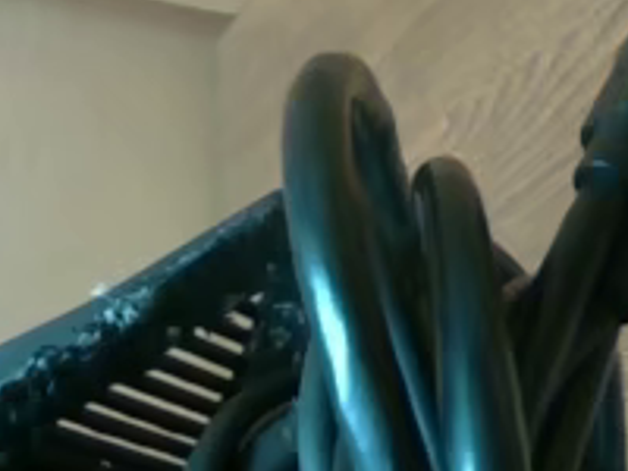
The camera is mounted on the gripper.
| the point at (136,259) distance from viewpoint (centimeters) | 106.3 |
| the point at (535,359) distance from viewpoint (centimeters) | 8.4 |
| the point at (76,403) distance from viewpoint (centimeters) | 15.5 |
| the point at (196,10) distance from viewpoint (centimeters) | 113.5 |
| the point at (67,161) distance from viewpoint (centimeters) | 106.9 |
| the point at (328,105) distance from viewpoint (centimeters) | 9.0 |
